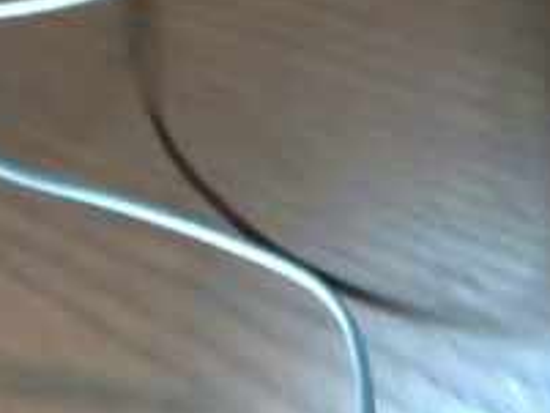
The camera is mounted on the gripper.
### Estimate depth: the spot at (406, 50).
It's 17.0 cm away.

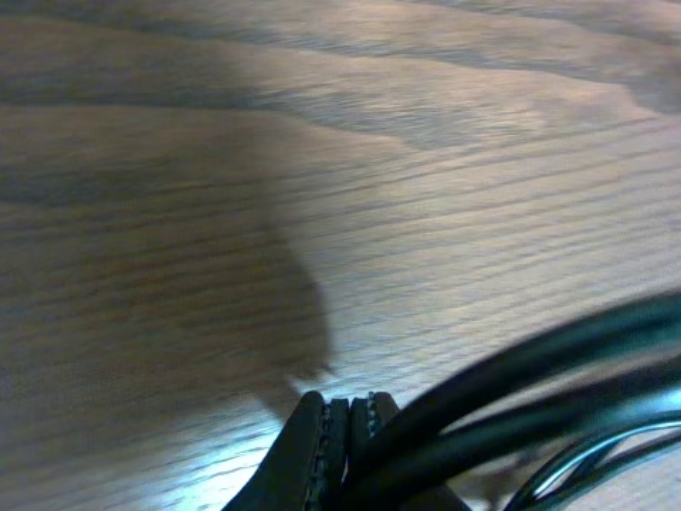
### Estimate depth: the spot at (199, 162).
It's 10.1 cm away.

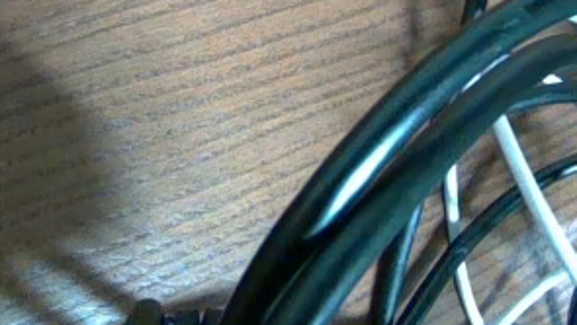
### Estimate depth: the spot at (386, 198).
It's 7.6 cm away.

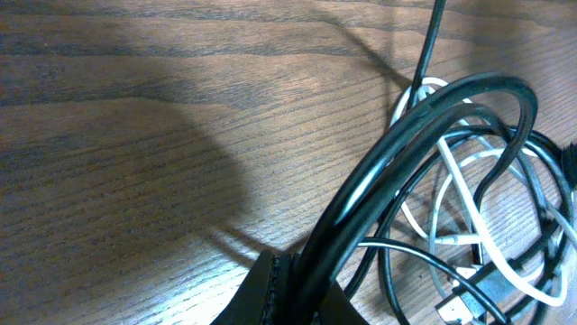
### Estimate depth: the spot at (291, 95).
It's 13.2 cm away.

